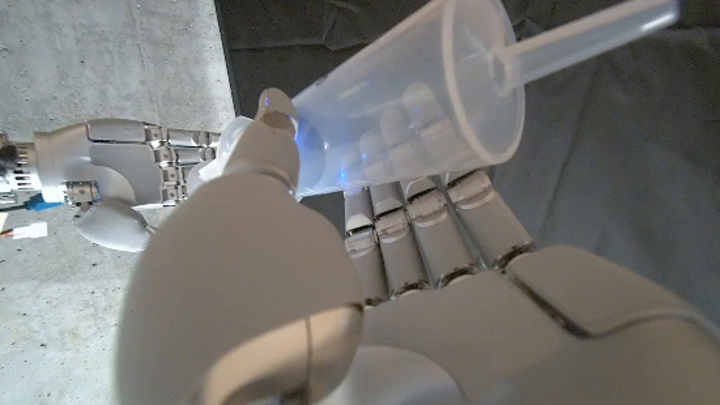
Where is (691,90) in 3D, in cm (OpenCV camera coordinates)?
(44.9, -13.8, 38.4)

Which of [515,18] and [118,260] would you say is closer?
[515,18]

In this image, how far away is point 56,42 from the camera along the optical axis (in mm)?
635

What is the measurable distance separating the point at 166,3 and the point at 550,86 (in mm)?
919

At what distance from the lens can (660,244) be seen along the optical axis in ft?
1.46

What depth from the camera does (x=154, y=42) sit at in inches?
30.72

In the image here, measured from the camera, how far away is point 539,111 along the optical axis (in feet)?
1.60

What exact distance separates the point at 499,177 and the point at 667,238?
260 mm

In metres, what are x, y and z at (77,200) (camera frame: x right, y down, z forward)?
(-0.271, -0.001, 0.290)

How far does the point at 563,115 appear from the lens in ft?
1.54

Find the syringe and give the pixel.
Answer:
(403,105)

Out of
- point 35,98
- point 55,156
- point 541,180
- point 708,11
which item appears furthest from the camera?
point 35,98

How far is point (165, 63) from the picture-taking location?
2.648ft

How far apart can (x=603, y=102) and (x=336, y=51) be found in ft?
1.69

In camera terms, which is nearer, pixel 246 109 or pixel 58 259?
pixel 58 259

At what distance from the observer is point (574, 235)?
0.51m

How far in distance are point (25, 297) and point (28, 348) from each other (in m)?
0.11

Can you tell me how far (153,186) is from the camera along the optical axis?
0.33m
